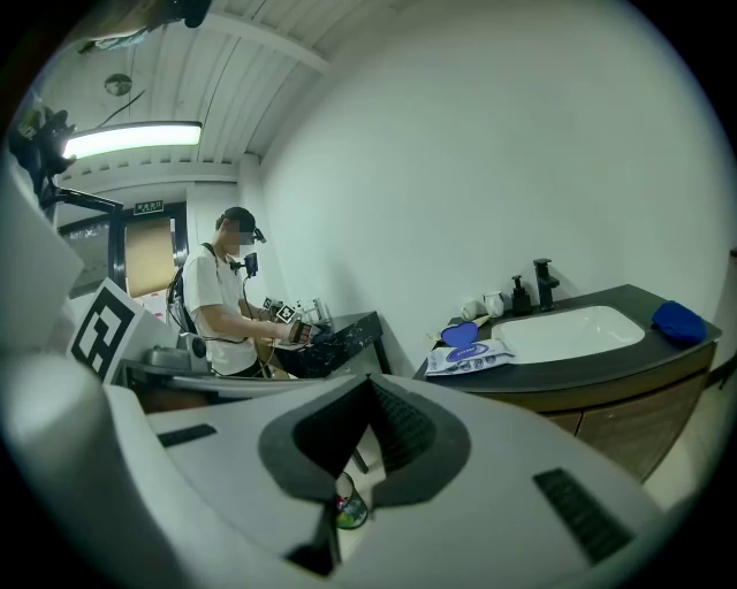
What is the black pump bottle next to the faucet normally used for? It is normally used for dispensing liquid soap.
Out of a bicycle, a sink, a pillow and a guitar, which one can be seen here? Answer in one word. Sink
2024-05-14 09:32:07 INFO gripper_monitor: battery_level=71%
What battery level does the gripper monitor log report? The log reports a battery level of 71%.
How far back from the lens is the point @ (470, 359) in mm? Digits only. 357
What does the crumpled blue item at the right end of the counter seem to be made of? Fabric
